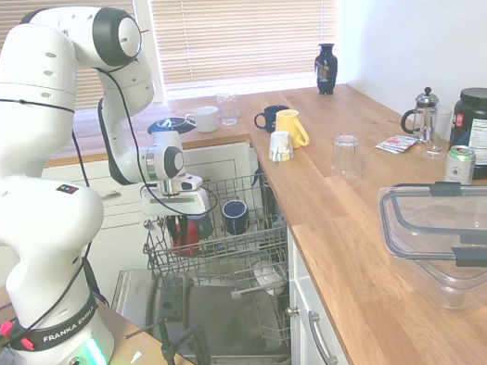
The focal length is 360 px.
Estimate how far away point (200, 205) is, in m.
1.050
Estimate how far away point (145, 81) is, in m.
0.787
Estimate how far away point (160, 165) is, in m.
0.927
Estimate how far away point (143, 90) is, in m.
0.791
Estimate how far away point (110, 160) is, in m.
0.916
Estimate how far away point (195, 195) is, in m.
1.043
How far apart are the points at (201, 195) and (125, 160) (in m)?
0.237
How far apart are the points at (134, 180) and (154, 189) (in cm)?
14.6
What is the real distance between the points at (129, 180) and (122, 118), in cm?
19.0
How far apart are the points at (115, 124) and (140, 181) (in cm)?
17.6
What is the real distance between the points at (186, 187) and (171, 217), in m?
0.122
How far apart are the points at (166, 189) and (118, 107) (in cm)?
31.0
